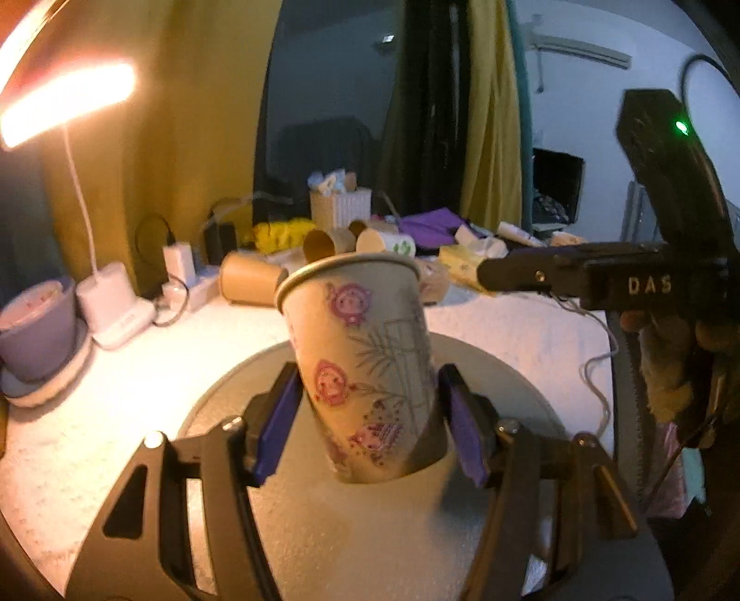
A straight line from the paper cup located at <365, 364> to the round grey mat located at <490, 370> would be 218 mm long.
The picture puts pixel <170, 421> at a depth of 184 mm.
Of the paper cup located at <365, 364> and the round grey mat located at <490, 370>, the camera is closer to the paper cup.
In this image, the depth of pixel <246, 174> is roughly 418 mm.
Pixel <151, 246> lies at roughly 327 mm from the camera.
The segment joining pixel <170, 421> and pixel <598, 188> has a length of 2550 mm.
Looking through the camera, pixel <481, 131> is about 957 mm away.
